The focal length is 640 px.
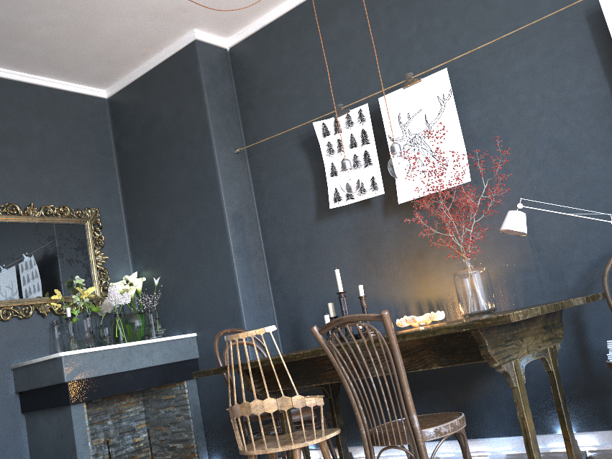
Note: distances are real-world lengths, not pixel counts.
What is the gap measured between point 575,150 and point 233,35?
2595 millimetres

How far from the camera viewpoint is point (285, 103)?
434 centimetres

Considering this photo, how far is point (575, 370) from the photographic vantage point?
10.1 feet

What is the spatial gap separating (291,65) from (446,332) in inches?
105

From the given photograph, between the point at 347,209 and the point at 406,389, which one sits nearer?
the point at 406,389

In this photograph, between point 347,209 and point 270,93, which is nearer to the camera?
point 347,209

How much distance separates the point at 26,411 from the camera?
3.98 metres

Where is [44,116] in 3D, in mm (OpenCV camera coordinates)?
(-1892, -818, 4697)

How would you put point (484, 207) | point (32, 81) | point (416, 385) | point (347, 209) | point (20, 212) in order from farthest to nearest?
point (32, 81) > point (20, 212) > point (347, 209) > point (416, 385) > point (484, 207)

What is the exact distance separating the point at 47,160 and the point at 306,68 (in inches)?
77.7

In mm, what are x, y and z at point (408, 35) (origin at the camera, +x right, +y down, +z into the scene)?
(596, -1129, 3726)

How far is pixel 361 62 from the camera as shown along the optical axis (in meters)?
3.94

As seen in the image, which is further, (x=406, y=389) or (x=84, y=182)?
(x=84, y=182)

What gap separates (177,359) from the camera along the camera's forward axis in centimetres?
427

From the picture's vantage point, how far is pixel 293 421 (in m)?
3.77

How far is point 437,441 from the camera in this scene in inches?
140

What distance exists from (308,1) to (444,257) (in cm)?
193

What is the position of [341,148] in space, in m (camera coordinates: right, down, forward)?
(0.22, -0.49, 3.91)

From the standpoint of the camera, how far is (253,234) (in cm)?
441

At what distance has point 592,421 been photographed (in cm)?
302

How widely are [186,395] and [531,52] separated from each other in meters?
3.02

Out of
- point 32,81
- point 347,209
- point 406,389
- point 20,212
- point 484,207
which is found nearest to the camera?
point 406,389
